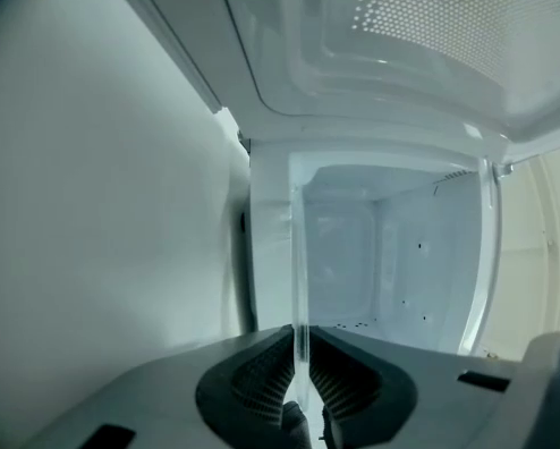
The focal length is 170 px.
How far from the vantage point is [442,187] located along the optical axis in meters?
0.147

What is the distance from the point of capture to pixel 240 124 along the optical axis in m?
0.090

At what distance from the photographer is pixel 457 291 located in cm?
11.8

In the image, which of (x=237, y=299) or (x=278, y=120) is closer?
(x=278, y=120)

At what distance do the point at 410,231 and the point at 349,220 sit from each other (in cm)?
13.9

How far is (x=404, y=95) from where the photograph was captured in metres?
0.061

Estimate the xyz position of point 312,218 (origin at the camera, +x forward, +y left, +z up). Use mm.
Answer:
(373, -71, 14)

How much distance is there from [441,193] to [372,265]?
0.802 feet

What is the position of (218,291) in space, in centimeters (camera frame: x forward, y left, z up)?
(11.1, 4.3, -4.6)

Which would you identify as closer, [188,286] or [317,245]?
[188,286]

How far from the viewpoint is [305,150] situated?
0.374 ft

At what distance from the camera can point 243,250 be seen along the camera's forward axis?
0.506 feet

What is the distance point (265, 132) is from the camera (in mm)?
98

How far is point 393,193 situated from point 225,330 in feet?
1.013

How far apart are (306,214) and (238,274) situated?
0.851ft

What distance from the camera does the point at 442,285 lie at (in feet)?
0.496

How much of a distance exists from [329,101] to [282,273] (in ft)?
0.358

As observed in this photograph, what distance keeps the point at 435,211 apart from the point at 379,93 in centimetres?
18.7

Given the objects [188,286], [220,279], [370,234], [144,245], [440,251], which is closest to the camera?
[144,245]

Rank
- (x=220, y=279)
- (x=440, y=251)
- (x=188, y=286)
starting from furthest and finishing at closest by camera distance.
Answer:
(x=440, y=251)
(x=220, y=279)
(x=188, y=286)

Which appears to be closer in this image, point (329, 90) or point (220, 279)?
point (329, 90)

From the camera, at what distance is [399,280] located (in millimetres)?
278

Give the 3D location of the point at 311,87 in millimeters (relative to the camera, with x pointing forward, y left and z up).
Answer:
(67, -12, 63)
